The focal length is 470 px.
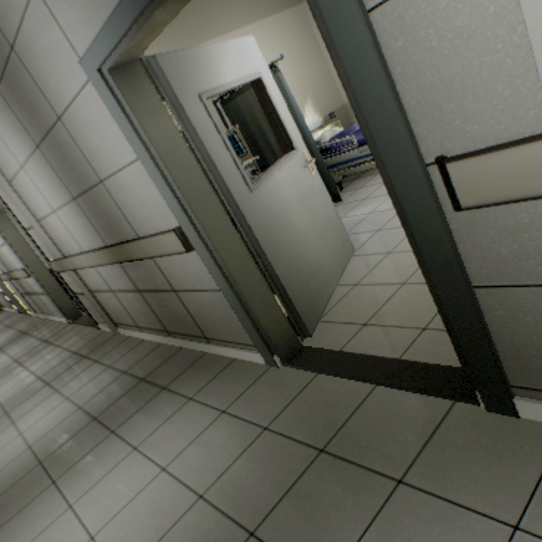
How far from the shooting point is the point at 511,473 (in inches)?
65.0

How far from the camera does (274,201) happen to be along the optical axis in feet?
11.4

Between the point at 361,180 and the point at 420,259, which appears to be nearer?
the point at 420,259

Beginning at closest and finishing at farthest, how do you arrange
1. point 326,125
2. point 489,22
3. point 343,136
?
point 489,22 < point 343,136 < point 326,125

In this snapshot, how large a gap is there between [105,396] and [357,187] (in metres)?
4.37

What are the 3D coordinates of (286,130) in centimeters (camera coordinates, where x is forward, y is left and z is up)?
(395, -15, 114)

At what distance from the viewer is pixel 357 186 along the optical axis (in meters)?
6.91

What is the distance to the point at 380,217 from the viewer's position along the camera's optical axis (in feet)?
16.7

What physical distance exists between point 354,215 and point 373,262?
1.68 m

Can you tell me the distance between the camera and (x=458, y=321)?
1796 mm

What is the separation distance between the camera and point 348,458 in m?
2.15

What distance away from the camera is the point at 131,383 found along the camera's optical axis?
4.41m

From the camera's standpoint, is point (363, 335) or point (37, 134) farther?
point (37, 134)

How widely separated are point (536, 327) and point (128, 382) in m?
3.77

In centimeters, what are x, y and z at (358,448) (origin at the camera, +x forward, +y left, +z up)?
(218, -43, -85)

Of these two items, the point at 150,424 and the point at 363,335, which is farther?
the point at 150,424

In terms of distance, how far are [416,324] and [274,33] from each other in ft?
19.3

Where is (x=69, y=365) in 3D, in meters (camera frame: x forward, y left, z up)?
(5.98, 2.45, -1.19)

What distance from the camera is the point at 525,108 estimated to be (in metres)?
1.23

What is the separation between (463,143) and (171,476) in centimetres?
240

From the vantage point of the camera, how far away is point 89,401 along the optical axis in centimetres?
456

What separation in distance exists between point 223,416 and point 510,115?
247cm

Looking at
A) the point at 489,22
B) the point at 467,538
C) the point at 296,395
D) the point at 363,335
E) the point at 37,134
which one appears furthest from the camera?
the point at 37,134
